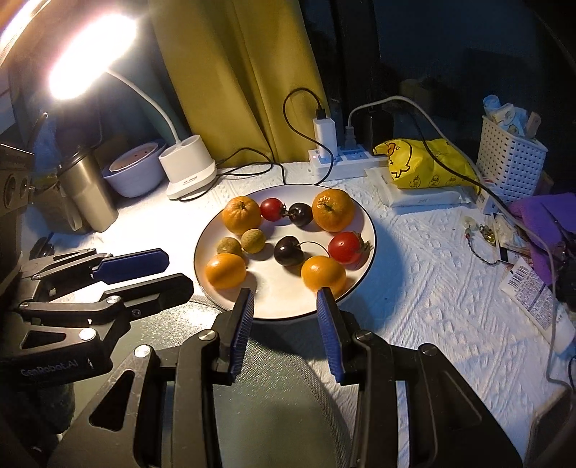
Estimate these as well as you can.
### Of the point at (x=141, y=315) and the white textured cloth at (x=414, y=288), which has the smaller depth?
The point at (x=141, y=315)

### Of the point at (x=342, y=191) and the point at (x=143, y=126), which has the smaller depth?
The point at (x=342, y=191)

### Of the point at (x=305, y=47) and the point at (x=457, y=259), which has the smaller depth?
The point at (x=457, y=259)

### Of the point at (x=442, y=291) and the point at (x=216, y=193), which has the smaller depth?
The point at (x=442, y=291)

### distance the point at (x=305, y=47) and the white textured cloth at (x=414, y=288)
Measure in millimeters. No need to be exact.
320 millimetres

